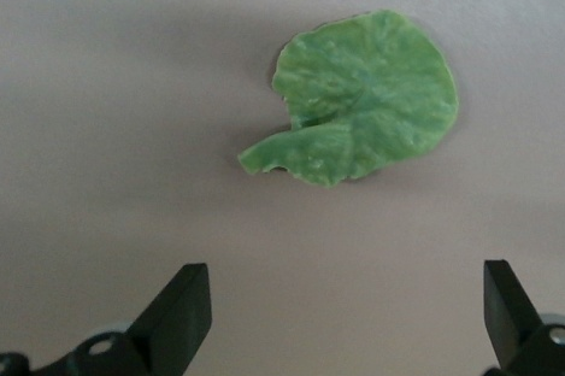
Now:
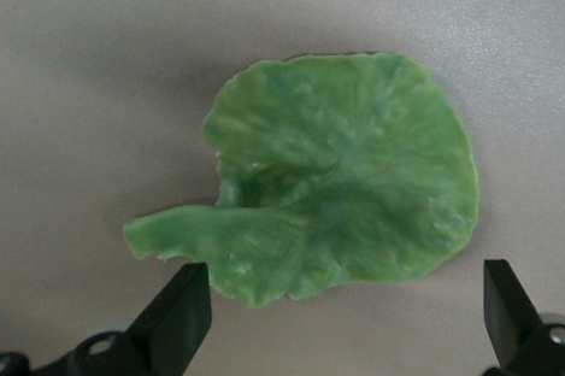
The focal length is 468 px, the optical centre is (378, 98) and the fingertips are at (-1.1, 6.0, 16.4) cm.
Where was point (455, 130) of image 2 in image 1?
[432, 50]
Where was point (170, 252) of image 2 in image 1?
[270, 165]
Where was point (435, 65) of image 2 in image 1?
[410, 11]
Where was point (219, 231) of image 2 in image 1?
[299, 144]
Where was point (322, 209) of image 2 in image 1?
[359, 119]
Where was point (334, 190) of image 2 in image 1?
[363, 106]
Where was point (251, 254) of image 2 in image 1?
[321, 154]
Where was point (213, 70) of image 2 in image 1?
[270, 46]
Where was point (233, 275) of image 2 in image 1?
[313, 170]
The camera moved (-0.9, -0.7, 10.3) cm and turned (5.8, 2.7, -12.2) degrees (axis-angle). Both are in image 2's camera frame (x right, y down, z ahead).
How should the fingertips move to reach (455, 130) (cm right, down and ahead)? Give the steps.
Same point in image 1: (432, 50)
Lens distortion: small
Corrected for the turn = (432, 50) rotated by (-5.8, -2.7, 12.2) degrees = (414, 107)
Disparity in x = 414 - 455 = -41 px
Pixels from centre = 414 - 378 = 36 px
Depth = (focal length × move right - pixels from centre × move ahead) / disparity = (468 × (-0.9) - 36 × 10.3) / (-41) = (-421.2 - 370.8) / (-41) = -792 / (-41) = 19.3 cm
Right of the camera = (x - centre x) × depth / focal length = (455 - 378) × 19.3 / 468 = 3.2 cm
Down from the camera = (y - centre y) × depth / focal length = (130 - 98) × 19.3 / 468 = 1.3 cm
Offset = (right, down, depth) - fingertips = (3.2, 1.3, 19.3) - (-1.1, 6.0, 16.4) = (4.3, -4.7, 2.9) cm
Between the fingers? no
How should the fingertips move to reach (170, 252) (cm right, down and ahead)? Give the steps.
Same point in image 1: (270, 165)
Lens distortion: small
Corrected for the turn = (270, 165) rotated by (-5.8, -2.7, 12.2) degrees = (227, 187)
Disparity in y = 187 - 252 = -65 px
Pixels from centre = 187 - 98 = 89 px
Depth = (focal length × move down - pixels from centre × move ahead) / disparity = (468 × (-0.7) - 89 × 10.3) / (-65) = (-327.6 - 916.7) / (-65) = -1244.3 / (-65) = 19.1 cm
Right of the camera ≈ -8.6 cm
Down from the camera ≈ 6.4 cm
Offset = (right, down, depth) - fingertips = (-8.6, 6.4, 19.1) - (-1.1, 6.0, 16.4) = (-7.5, 0.4, 2.7) cm
Between the fingers? no
